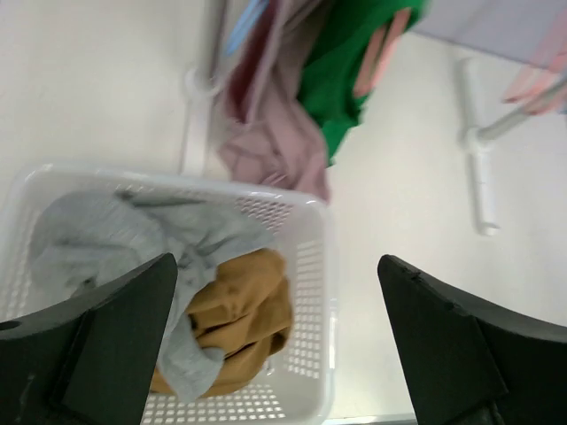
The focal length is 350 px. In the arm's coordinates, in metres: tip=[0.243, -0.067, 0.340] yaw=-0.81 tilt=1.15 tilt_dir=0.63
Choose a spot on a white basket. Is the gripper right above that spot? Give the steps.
White basket: at (296, 394)
Where the gripper would land: (221, 287)
Offset right in the image ≈ 0.098 m
Offset up in the image ≈ -0.118 m
Image right, in the arm's axes = (cos(yaw), sin(yaw)) = (cos(-0.81), sin(-0.81)) = (0.689, -0.724)
Image up, in the arm's axes = (-sin(yaw), cos(yaw)) = (0.724, 0.689)
Move = offset right · image right + offset up · image up = 0.098 · (0.689, -0.724) + (-0.118) · (0.724, 0.689) = (-0.018, -0.152) m
Goal = tip + move = (0.243, -0.067) + (-0.018, -0.152) = (0.225, -0.219) m
Length of the move = √((-0.018)² + (-0.152)²) = 0.153 m
Lined up (within 0.02 m)? 0.153 ≥ 0.02, so no
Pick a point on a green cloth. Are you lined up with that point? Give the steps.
Green cloth: at (331, 68)
Where the gripper would land: (221, 287)
Offset right in the image ≈ 0.099 m
Offset up in the image ≈ 0.236 m
Image right, in the arm's axes = (cos(yaw), sin(yaw)) = (cos(-0.81), sin(-0.81)) = (0.689, -0.724)
Image up, in the arm's axes = (-sin(yaw), cos(yaw)) = (0.724, 0.689)
Move = offset right · image right + offset up · image up = 0.099 · (0.689, -0.724) + 0.236 · (0.724, 0.689) = (0.239, 0.091) m
Goal = tip + move = (0.243, -0.067) + (0.239, 0.091) = (0.482, 0.024) m
Length of the move = √(0.239² + 0.091²) = 0.256 m
Lined up (within 0.02 m)? 0.256 ≥ 0.02, so no
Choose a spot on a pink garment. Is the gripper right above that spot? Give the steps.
Pink garment: at (275, 148)
Where the gripper would land: (221, 287)
Offset right in the image ≈ 0.076 m
Offset up in the image ≈ 0.206 m
Image right, in the arm's axes = (cos(yaw), sin(yaw)) = (cos(-0.81), sin(-0.81)) = (0.689, -0.724)
Image up, in the arm's axes = (-sin(yaw), cos(yaw)) = (0.724, 0.689)
Move = offset right · image right + offset up · image up = 0.076 · (0.689, -0.724) + 0.206 · (0.724, 0.689) = (0.202, 0.087) m
Goal = tip + move = (0.243, -0.067) + (0.202, 0.087) = (0.445, 0.020) m
Length of the move = √(0.202² + 0.087²) = 0.220 m
Lined up (within 0.02 m)? 0.220 ≥ 0.02, so no
